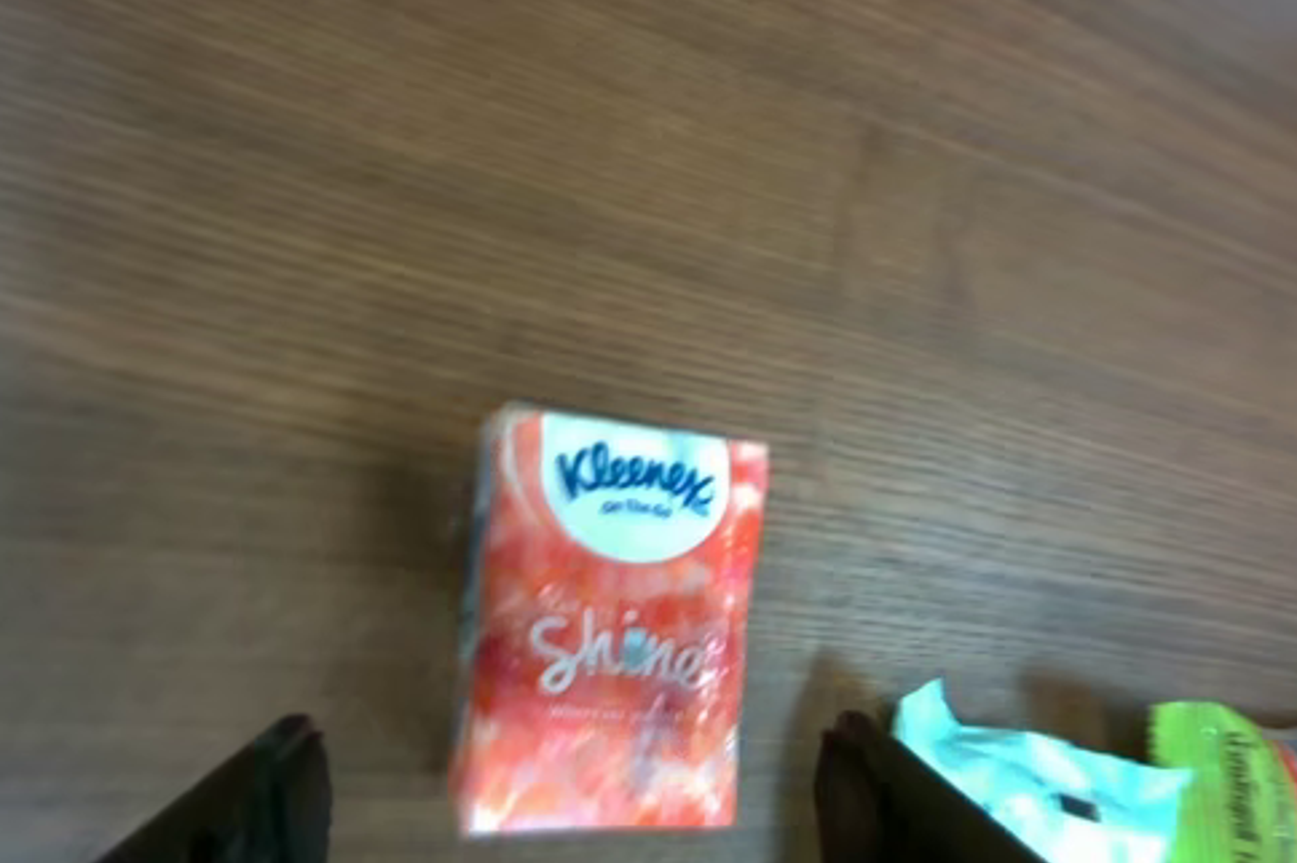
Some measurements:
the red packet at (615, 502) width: 2 in
